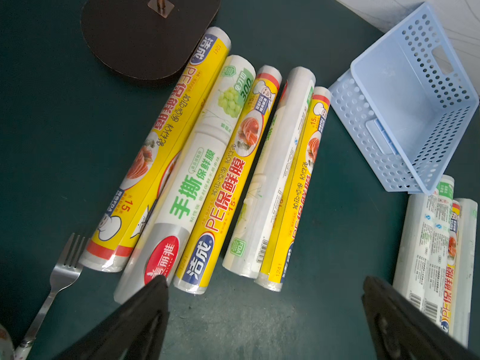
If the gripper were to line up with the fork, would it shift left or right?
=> Left
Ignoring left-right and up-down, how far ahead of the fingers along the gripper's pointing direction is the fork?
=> Roughly 8.3 centimeters
